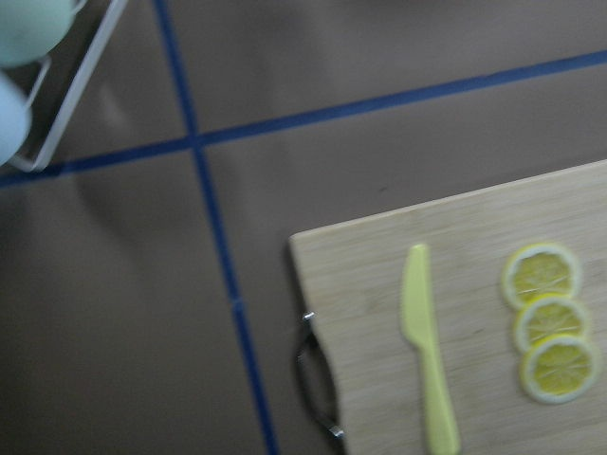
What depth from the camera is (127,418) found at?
35.5cm

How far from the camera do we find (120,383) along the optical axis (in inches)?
13.91

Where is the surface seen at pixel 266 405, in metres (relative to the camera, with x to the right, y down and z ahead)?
(-0.030, 0.142, 0.356)

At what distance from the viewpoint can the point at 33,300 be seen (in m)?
0.347

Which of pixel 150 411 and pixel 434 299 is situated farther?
pixel 150 411

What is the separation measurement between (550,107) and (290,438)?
333 mm

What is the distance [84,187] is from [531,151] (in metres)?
0.348

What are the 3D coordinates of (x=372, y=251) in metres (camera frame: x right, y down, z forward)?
(0.051, 0.016, 0.331)

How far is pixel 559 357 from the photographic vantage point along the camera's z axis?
336mm

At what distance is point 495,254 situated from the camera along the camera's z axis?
0.332 metres

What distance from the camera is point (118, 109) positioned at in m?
0.337

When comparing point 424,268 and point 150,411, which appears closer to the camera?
point 424,268

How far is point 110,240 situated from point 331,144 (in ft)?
0.616

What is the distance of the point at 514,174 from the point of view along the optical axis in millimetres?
343

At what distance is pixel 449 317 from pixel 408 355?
0.141ft

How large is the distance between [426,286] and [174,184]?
208 mm

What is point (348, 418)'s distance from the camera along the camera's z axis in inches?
13.51

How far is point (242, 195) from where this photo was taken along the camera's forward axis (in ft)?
1.127

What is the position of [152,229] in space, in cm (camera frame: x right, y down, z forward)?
(-11.8, 0.0, 34.5)

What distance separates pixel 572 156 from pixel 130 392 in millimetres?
396
